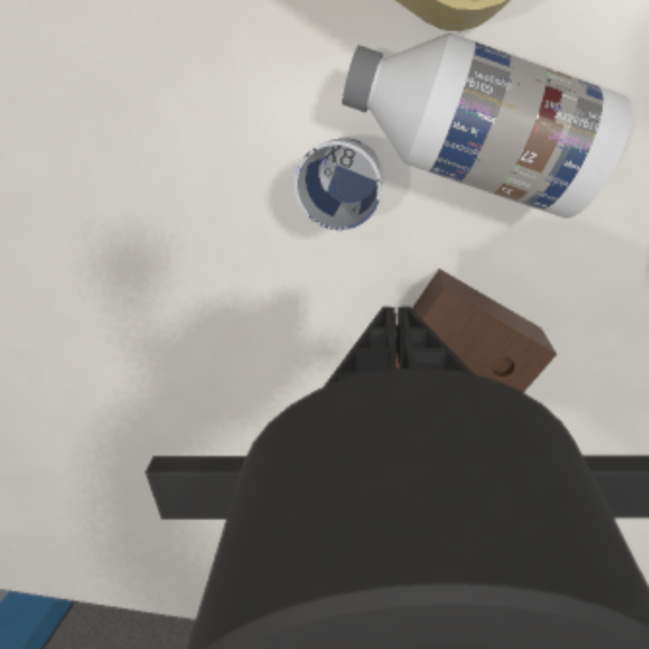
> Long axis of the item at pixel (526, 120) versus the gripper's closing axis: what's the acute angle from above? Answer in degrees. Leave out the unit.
18
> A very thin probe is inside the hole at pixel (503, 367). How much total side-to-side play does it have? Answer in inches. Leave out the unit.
0.6
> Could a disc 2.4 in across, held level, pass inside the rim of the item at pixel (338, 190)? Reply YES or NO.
NO.
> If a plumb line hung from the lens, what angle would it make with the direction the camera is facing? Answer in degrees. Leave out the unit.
28
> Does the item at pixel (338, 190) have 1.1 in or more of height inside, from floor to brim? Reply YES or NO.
YES.
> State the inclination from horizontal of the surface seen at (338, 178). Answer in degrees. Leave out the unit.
0
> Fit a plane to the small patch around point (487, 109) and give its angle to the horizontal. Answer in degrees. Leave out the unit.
9
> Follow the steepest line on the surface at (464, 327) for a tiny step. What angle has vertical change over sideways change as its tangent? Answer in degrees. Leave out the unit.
0
